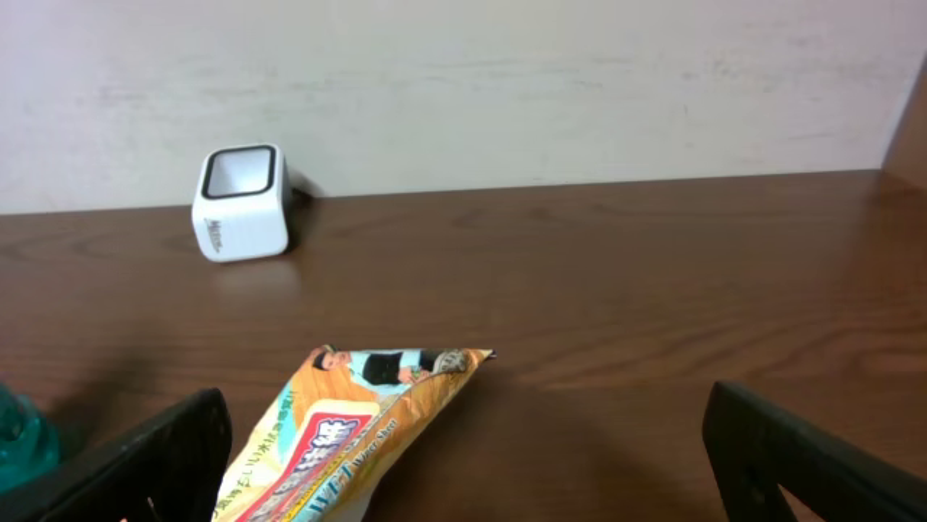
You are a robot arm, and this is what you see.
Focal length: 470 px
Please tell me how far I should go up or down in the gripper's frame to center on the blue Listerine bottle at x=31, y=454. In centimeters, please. 13.6 down
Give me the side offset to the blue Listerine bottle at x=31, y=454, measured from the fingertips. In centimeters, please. 23.9 to the left
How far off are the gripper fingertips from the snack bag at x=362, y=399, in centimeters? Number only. 17.1
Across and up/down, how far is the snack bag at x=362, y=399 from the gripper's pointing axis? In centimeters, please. 5.3 to the left / 10.2 down
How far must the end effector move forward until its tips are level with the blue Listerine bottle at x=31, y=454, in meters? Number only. 0.118
